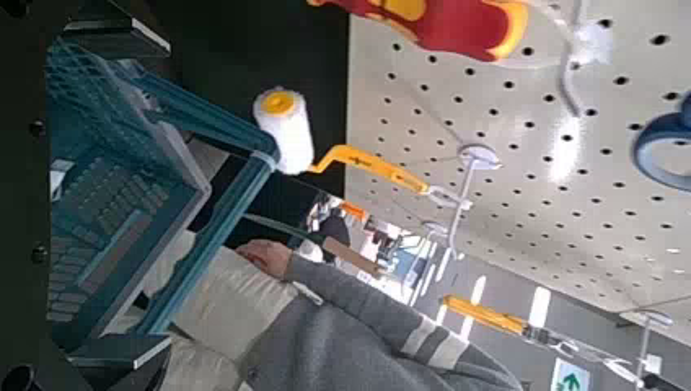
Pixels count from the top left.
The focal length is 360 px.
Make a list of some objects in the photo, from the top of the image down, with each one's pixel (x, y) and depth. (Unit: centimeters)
white paint roller: [279, 111], 29.1 cm
blue-handled scissors: [649, 129], 14.5 cm
yellow-handled tool: [344, 153], 32.6 cm
metal pegboard hook: [475, 157], 32.4 cm
teal plastic basket: [132, 184], 38.0 cm
white pegboard: [567, 210], 33.7 cm
metal pegboard hook: [651, 316], 43.3 cm
yellow-handled tool: [506, 323], 41.6 cm

